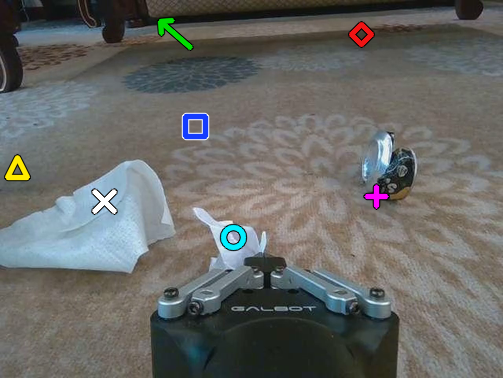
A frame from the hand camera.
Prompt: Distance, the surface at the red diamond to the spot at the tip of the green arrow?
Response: A straight line from the surface at the red diamond to the spot at the tip of the green arrow would be 1189 millimetres long.

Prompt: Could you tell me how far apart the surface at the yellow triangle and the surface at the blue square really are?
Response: The distance of the surface at the yellow triangle from the surface at the blue square is about 272 millimetres.

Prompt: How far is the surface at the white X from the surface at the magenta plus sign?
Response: The surface at the magenta plus sign lies at a distance from the surface at the white X of about 290 millimetres.

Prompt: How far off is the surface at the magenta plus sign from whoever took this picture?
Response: The range from the camera to the surface at the magenta plus sign is 338 millimetres.

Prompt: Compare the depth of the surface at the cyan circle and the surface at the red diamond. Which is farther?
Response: Comparing how far the surface at the cyan circle and the surface at the red diamond are from the camera, the farther is the surface at the red diamond.

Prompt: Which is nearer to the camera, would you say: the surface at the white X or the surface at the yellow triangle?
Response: Comparing the surface at the white X with the surface at the yellow triangle, the nearer to the camera is the surface at the white X.

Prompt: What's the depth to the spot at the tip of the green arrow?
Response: From where the picture was taken, the spot at the tip of the green arrow is about 1768 millimetres away.

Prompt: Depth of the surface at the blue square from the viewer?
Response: In camera coordinates, the surface at the blue square has a depth of 530 millimetres.

